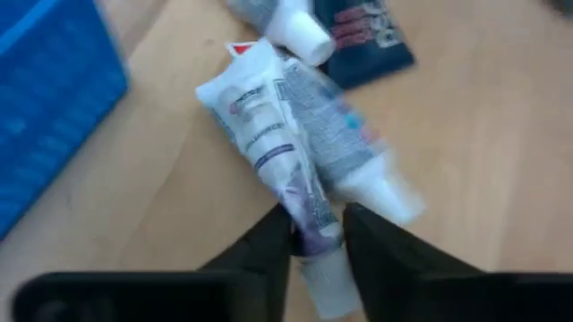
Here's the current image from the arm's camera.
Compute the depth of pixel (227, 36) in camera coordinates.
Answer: 14.9 cm
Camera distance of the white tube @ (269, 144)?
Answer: 9.7 cm
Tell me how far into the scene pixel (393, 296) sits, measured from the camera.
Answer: 6.6 cm
